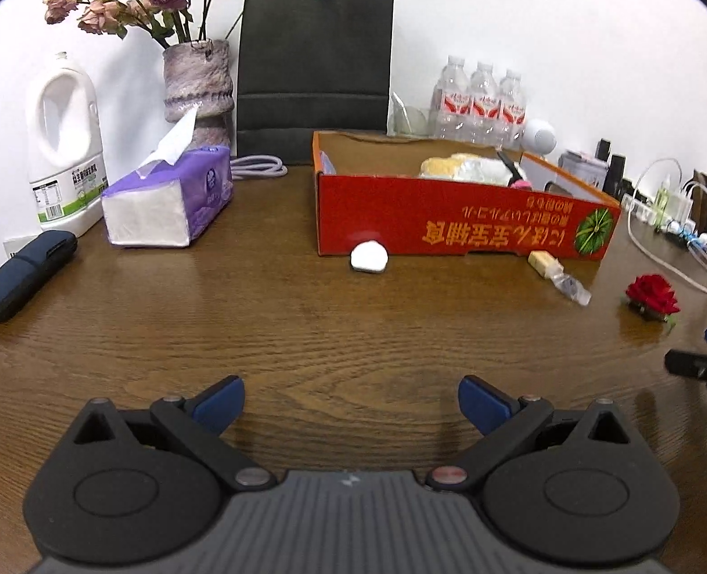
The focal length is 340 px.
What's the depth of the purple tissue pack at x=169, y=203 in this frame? 10.2 inches.
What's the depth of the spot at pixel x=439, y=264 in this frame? 11.0 inches.
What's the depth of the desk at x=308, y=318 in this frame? 8.5 inches.
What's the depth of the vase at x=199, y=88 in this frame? 17.9 inches.
